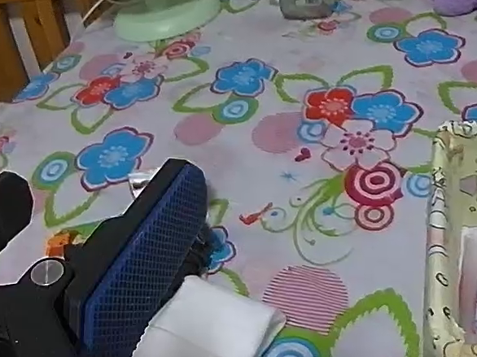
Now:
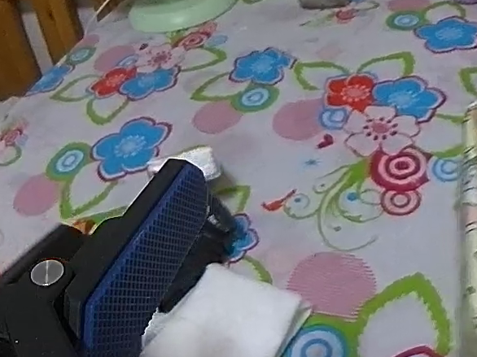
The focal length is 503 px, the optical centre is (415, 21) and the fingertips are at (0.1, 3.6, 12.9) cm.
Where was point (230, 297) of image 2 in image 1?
[207, 309]
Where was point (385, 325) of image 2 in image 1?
[356, 339]
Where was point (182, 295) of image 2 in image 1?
[162, 305]
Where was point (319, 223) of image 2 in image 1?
[295, 236]
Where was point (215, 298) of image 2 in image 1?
[192, 310]
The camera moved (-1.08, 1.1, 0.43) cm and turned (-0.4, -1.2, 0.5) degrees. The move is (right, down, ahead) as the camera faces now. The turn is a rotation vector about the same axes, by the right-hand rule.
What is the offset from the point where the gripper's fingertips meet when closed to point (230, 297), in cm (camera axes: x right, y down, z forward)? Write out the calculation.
Match in image 1: (207, 309)
Lens distortion: too large to triangulate
Estimated depth ≈ 24.5 cm
Right of the camera ≈ -10.7 cm
Down from the camera ≈ 16.0 cm
From the fingertips = (right, down, depth) − fingertips = (-10.7, 16.0, 24.5) − (0.1, 3.6, 12.9) = (-10.8, 12.4, 11.6) cm
Would closing now pinch that exact spot? no
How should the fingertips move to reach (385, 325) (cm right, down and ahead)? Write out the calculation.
Match in image 1: (356, 339)
Lens distortion: too large to triangulate
Estimated depth ≈ 25.2 cm
Right of the camera ≈ -1.7 cm
Down from the camera ≈ 17.6 cm
From the fingertips = (right, down, depth) − fingertips = (-1.7, 17.6, 25.2) − (0.1, 3.6, 12.9) = (-1.8, 14.0, 12.3) cm
Would closing now pinch that exact spot? no
